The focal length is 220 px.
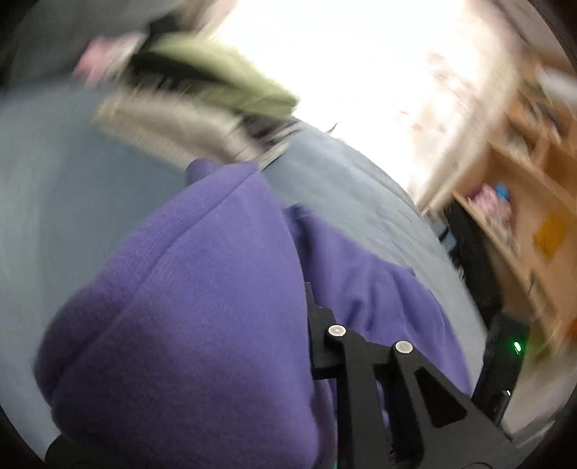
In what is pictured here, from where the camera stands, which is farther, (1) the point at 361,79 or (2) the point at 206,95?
(1) the point at 361,79

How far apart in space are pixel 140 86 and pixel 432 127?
1633 millimetres

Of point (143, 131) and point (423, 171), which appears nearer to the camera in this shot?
point (143, 131)

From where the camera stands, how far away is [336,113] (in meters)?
1.277

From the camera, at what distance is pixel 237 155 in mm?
311

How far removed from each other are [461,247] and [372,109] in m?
1.079

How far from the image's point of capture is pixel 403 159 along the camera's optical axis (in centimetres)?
133.4

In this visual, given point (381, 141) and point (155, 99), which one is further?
point (381, 141)

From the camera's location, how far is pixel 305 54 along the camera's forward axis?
3.560 feet

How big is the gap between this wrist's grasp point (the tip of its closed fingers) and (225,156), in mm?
241

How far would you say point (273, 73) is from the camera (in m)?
1.195

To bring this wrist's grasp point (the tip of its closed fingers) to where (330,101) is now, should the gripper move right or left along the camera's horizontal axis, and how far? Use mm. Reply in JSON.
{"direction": "right", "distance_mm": 299}

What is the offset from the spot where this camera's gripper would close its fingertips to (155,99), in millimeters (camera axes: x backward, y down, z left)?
(-125, -241, 198)

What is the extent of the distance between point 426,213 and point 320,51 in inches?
54.14

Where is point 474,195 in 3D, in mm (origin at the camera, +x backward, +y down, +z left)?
(-1222, -291, -1442)

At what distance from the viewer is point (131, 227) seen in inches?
7.55

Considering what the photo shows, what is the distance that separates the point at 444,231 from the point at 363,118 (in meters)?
0.989

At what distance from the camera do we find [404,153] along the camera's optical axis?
1.315 metres

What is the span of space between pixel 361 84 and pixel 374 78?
101mm

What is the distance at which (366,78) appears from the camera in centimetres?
110.2

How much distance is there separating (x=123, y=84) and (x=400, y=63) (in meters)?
1.526

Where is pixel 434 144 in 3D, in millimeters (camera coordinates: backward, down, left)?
(-1219, -625, -1052)

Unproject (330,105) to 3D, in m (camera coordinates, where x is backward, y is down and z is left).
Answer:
(-1.255, -0.831, -0.302)

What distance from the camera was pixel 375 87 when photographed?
1.124 m
